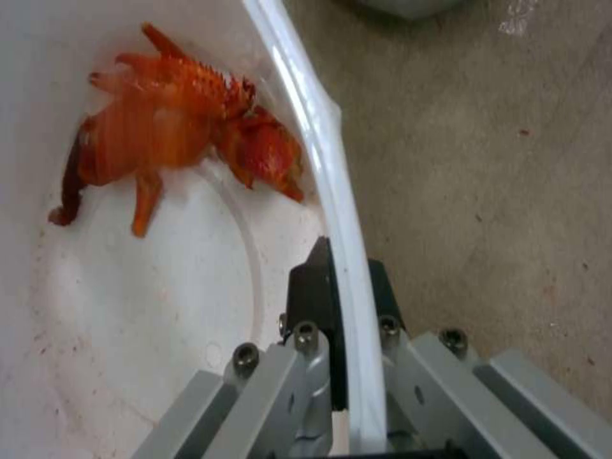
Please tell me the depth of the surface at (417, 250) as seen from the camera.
Approx. 0.692 meters.
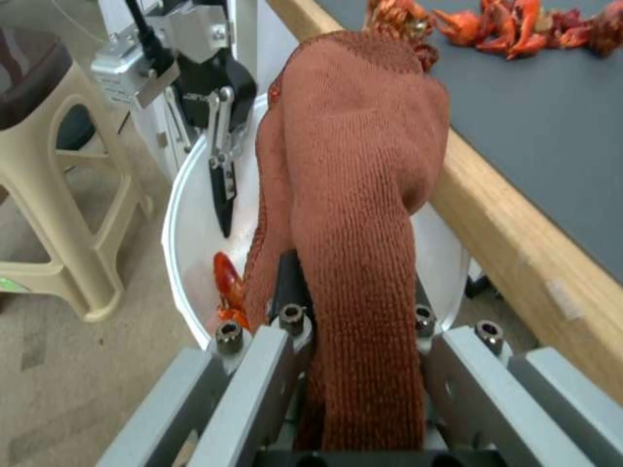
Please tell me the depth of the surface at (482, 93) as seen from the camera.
Approx. 0.209 meters.
